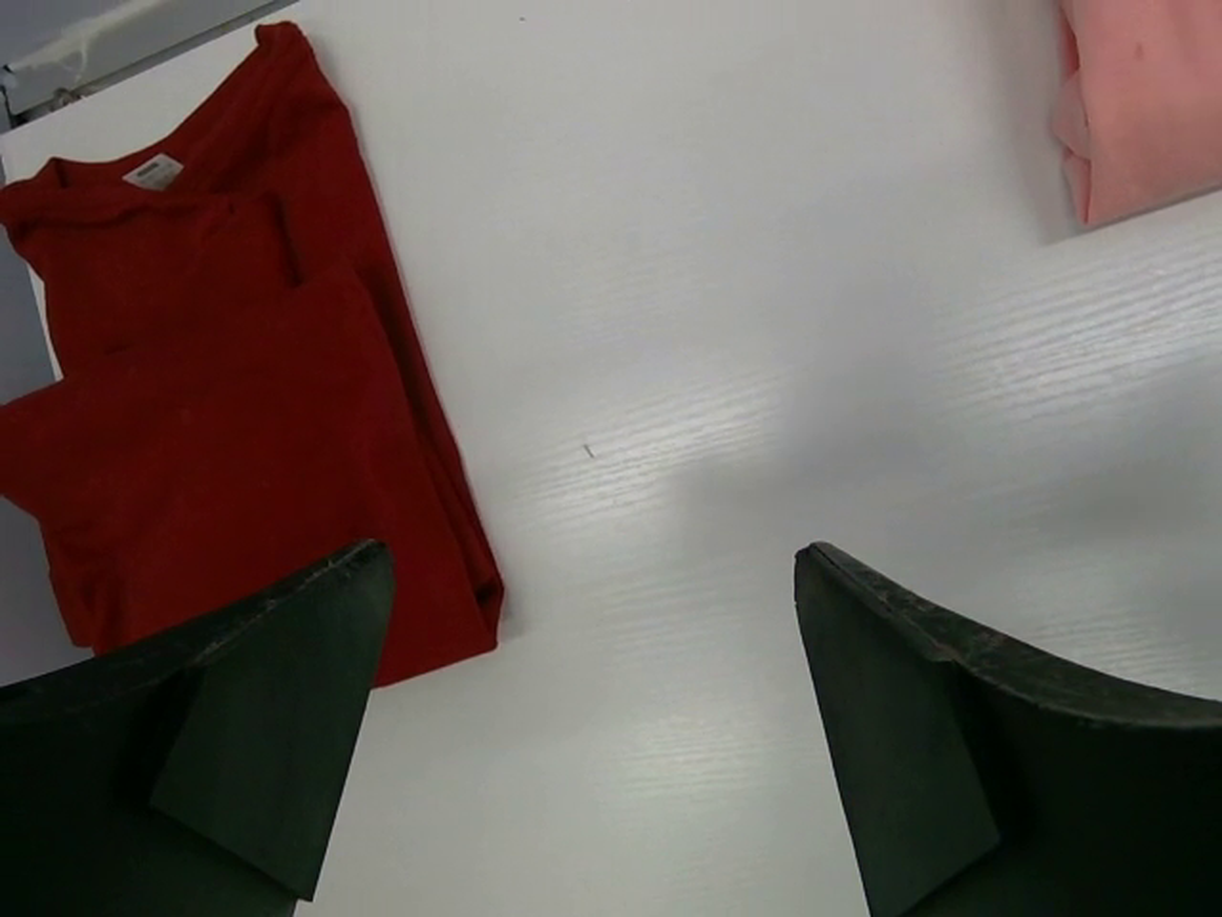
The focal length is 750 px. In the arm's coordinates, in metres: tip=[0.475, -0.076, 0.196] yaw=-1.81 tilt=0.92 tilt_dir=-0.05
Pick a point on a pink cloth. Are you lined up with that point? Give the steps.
Pink cloth: pixel (1138, 109)
Going straight down, the gripper lands at: (702, 510)
Gap right in the picture ≈ 0.151 m
Gap up in the picture ≈ 0.135 m
Picture right, in the arm's axes = (cos(yaw), sin(yaw)) = (cos(-1.81), sin(-1.81)) = (-0.237, -0.972)
Picture up, in the arm's axes = (-sin(yaw), cos(yaw)) = (0.972, -0.237)
Move = gap right · picture right + gap up · picture up = 0.151 · (-0.237, -0.972) + 0.135 · (0.972, -0.237) = (0.095, -0.179) m
Target = tip + move = (0.475, -0.076) + (0.095, -0.179) = (0.570, -0.255) m
Length of the move = √(0.095² + (-0.179)²) = 0.203 m
Lined up (within 0.02 m)? 0.203 ≥ 0.02, so no
